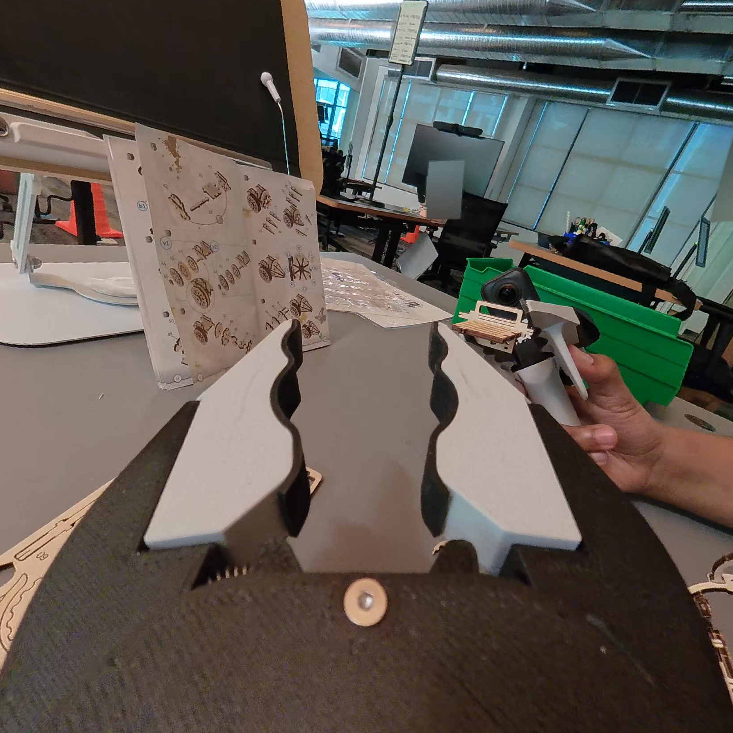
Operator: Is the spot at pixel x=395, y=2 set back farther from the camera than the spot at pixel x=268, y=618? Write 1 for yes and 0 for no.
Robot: 1
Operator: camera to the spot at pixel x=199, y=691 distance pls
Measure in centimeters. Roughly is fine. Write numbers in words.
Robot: four centimetres
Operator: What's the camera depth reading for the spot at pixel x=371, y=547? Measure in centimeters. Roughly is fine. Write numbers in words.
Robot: nineteen centimetres
